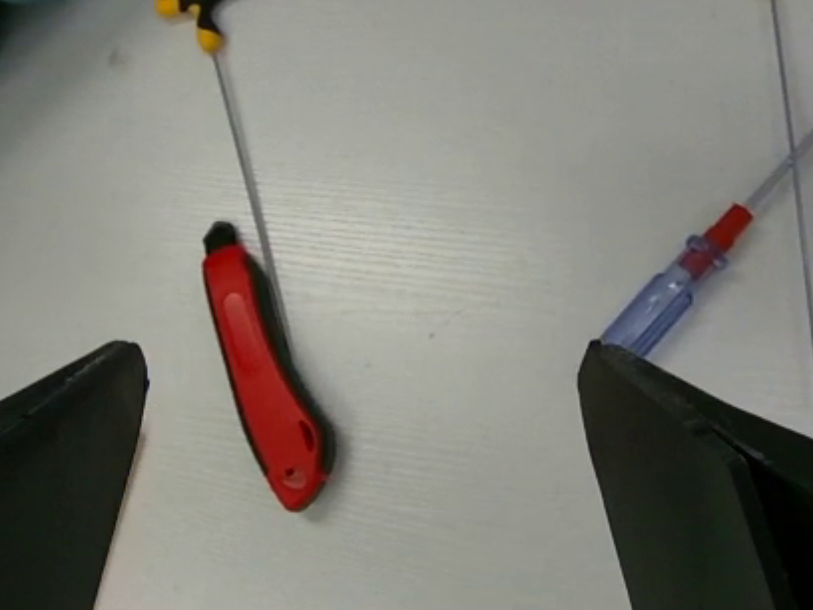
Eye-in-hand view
**Compared with the red utility knife at <266, 373>, does the blue screwdriver at <680, 274> have more room between it and the photo's top edge?**
no

**Suppose the red utility knife at <266, 373> and the blue screwdriver at <680, 274> swapped spots. In the image, which side of the blue screwdriver at <680, 274> would the red utility knife at <266, 373> then be on: left or right?**
right

**If this image were displayed normally, would the blue screwdriver at <680, 274> show up on the left or right half?**
right

**Because of the red utility knife at <266, 373>, which side of the frame is the safe lane, right or left?**
right

